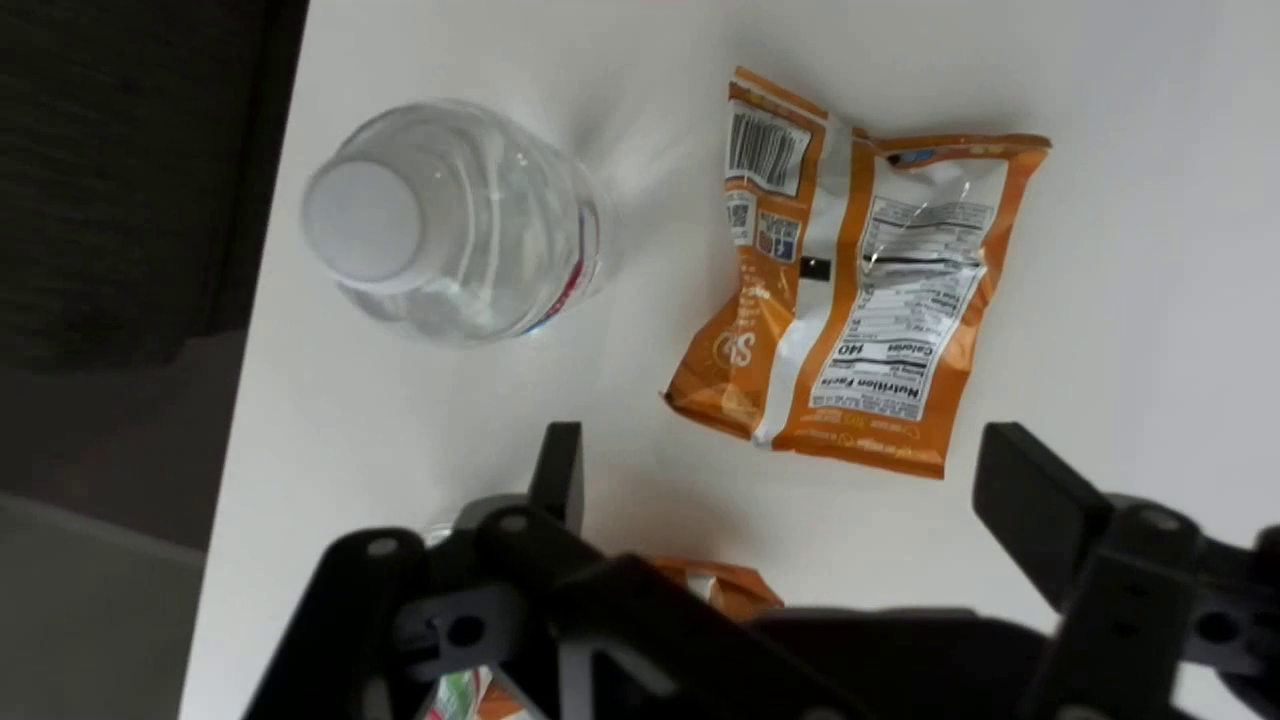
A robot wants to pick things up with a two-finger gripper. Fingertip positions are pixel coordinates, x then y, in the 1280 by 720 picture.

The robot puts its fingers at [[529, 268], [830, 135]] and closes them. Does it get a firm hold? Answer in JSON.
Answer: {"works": false, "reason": "finger_hits_object"}

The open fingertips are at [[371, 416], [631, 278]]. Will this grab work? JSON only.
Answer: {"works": false, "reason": "misses"}

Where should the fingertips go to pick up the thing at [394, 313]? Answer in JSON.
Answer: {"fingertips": [[287, 212], [597, 273]]}

